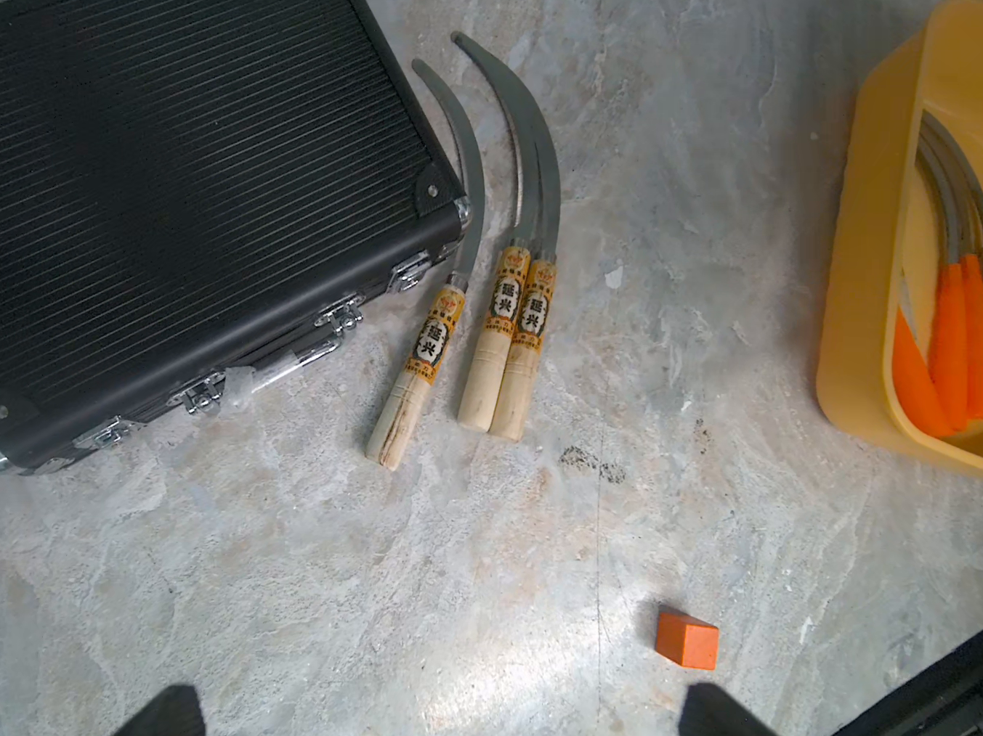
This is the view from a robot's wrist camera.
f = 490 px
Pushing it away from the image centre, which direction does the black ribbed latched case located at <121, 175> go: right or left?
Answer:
Left.
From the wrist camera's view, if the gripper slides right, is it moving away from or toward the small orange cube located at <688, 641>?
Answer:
Toward.
